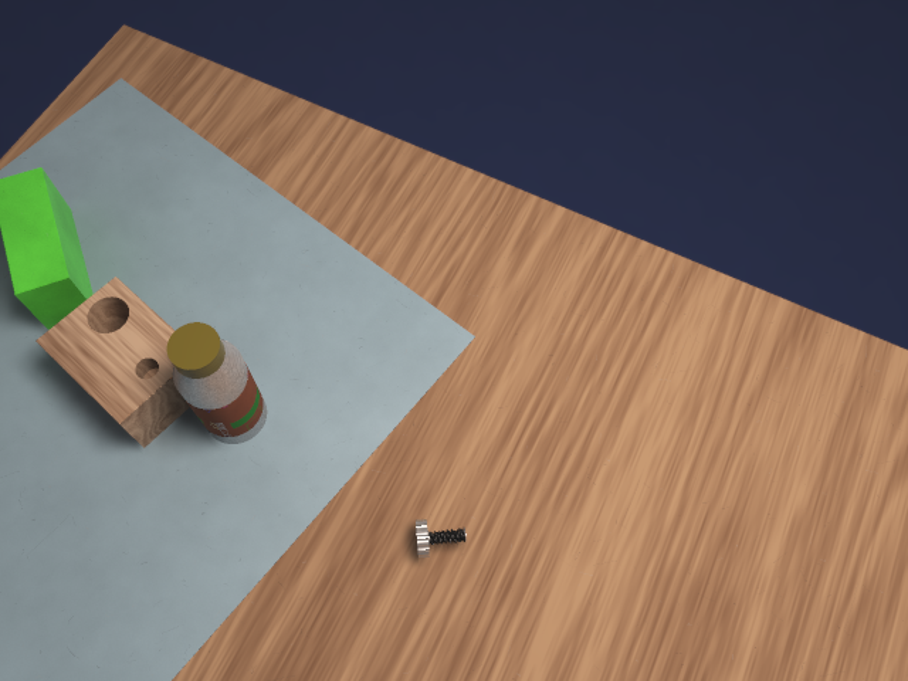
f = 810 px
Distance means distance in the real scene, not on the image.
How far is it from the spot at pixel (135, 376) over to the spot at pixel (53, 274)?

10 centimeters

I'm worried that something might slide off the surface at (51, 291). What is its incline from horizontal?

89 deg

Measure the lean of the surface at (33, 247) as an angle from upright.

90 deg

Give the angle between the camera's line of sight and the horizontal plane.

65 deg

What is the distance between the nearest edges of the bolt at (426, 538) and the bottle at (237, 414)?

13 centimeters

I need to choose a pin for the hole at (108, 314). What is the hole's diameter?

3 centimeters

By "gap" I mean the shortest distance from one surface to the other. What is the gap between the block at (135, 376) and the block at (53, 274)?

2 centimeters

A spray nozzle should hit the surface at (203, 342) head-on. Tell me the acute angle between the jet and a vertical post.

0 deg

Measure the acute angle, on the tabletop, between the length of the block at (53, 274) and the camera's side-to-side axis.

67 deg

